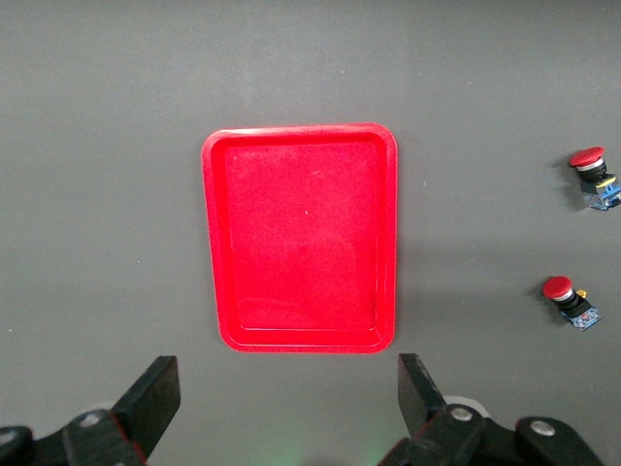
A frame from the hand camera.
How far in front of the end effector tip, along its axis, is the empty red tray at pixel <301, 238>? 39.6 cm
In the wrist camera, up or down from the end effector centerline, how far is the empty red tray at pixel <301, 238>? 2.6 cm up
